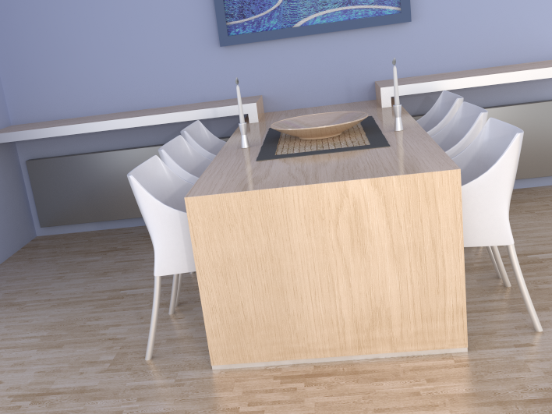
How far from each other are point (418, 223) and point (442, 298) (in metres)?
0.31

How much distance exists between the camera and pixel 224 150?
3.50 metres

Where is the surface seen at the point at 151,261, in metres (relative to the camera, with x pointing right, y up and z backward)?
(-0.77, -0.34, -4.22)

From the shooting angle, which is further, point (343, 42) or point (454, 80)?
point (343, 42)

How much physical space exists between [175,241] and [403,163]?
37.3 inches

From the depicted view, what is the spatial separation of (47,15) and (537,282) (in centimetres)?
356

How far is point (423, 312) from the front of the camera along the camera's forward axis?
2.63m

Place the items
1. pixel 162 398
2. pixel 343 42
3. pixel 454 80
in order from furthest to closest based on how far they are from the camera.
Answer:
pixel 343 42, pixel 454 80, pixel 162 398

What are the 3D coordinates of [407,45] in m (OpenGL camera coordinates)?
(0.86, 1.06, -4.64)

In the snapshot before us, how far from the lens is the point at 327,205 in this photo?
254 centimetres

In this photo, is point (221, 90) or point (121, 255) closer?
point (121, 255)

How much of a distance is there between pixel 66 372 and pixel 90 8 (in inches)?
109

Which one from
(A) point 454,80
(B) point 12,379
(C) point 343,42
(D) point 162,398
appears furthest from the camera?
(C) point 343,42

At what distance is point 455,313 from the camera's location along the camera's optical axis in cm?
262

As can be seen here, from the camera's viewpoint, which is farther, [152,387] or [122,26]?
[122,26]

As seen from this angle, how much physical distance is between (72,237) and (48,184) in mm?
417

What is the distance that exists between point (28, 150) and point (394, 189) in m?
3.34

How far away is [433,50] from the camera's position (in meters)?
4.64

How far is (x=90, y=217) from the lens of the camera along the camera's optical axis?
5.00 meters

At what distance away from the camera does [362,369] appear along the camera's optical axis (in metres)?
2.61

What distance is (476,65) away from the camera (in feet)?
15.3

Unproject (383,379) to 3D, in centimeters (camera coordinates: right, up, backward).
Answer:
(39, -63, -253)

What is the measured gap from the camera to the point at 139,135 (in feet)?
16.1
